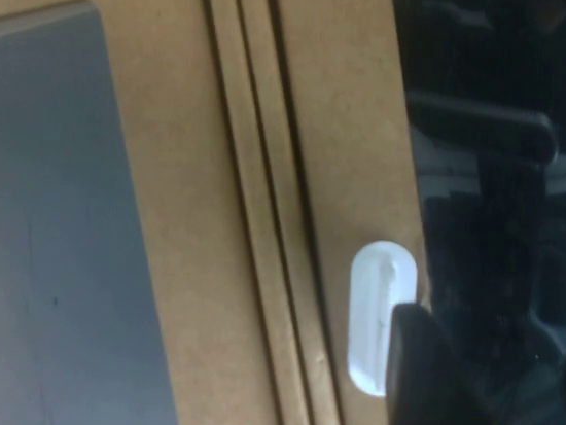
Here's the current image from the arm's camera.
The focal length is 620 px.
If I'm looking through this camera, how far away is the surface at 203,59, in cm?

16.1

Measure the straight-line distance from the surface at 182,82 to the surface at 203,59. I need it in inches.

0.3

